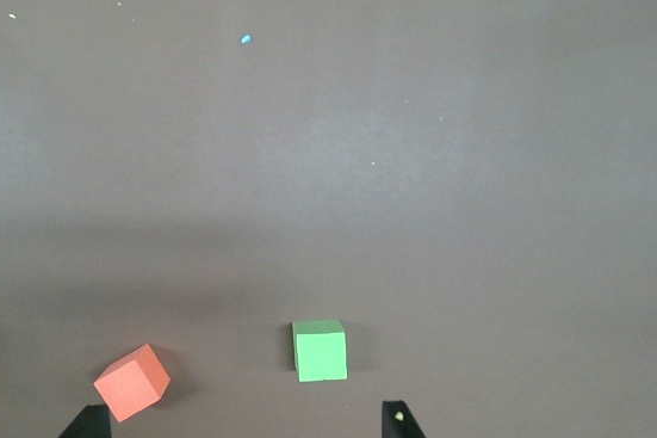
| left or right from the gripper to the green cube | right |
| the green cube ahead of fingertips along the tool axis | 378 mm |
